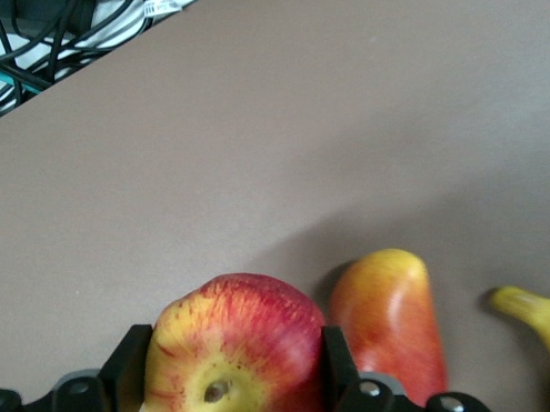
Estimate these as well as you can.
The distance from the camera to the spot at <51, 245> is 31.3cm.
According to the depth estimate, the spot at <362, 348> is 23.6cm from the camera.
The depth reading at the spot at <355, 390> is 11.5cm.
